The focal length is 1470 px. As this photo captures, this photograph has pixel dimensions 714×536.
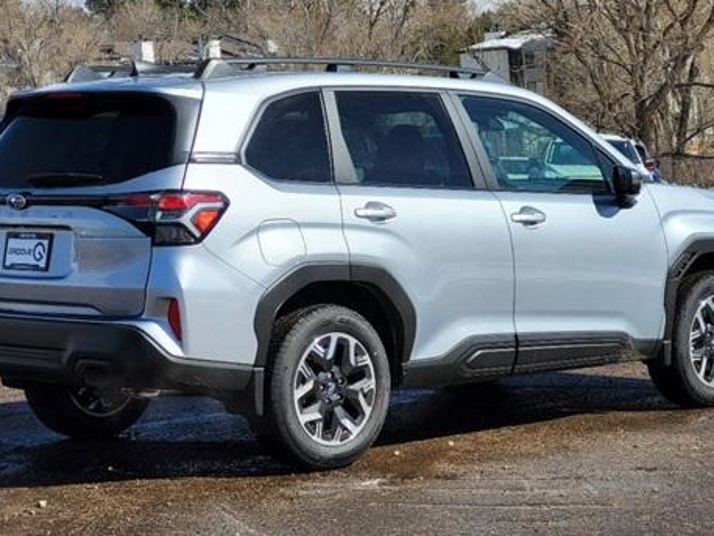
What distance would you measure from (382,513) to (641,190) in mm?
2832

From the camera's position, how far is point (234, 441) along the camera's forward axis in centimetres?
752

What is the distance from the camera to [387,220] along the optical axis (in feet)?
22.2

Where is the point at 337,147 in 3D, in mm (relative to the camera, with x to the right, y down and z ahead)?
(-90, -559, 6820)

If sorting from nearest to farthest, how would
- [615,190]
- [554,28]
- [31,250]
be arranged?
[31,250]
[615,190]
[554,28]

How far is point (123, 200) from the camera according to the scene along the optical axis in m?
6.18

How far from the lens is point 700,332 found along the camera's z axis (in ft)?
26.7

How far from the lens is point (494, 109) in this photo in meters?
7.59

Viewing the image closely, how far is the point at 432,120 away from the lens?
727 cm

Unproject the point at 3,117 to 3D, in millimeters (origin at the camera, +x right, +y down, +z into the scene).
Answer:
(-1708, -728, 7111)

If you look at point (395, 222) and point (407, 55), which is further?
point (407, 55)

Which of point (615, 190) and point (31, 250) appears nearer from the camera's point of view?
point (31, 250)

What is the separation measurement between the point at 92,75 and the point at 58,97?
0.55 metres

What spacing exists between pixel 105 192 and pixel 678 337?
3.38 m

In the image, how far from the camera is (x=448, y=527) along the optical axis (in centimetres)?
566

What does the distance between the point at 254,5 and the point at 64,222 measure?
39571mm

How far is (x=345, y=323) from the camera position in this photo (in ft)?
21.8

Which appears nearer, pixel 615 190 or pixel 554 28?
pixel 615 190

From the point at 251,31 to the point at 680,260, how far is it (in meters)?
36.6

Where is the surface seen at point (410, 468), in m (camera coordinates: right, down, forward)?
(0.25, 0.92, 6.78)

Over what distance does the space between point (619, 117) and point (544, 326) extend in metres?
36.6

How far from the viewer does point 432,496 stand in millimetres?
6192

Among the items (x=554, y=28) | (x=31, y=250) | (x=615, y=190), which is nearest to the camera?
(x=31, y=250)
